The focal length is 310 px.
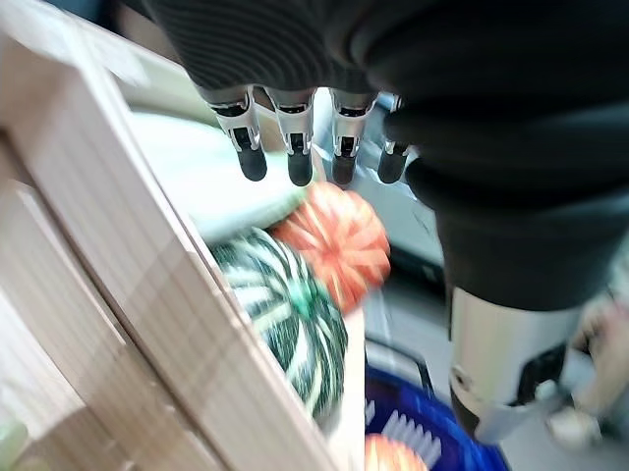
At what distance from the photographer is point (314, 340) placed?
11.27 inches

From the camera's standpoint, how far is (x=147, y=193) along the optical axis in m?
0.179

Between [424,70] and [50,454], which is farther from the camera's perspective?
[50,454]

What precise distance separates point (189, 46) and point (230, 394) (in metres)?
0.201

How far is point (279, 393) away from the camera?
0.672 feet

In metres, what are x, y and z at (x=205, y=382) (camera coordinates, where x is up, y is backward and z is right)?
(-0.086, -0.208, -0.078)

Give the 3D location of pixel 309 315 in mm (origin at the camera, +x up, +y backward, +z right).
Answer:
(-61, -305, -12)

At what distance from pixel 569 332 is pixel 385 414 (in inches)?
19.85

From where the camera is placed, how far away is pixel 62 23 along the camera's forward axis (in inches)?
5.77

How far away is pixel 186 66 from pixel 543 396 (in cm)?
14.5

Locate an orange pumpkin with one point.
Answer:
(334, 246)

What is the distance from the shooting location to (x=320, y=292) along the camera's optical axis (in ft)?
1.139

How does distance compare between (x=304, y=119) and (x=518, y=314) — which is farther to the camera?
(x=304, y=119)

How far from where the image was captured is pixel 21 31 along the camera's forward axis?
134 millimetres

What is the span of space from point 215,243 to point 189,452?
160mm

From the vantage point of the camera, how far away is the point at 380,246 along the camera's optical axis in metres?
0.507

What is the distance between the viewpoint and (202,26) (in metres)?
0.062

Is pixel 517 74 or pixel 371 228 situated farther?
pixel 371 228
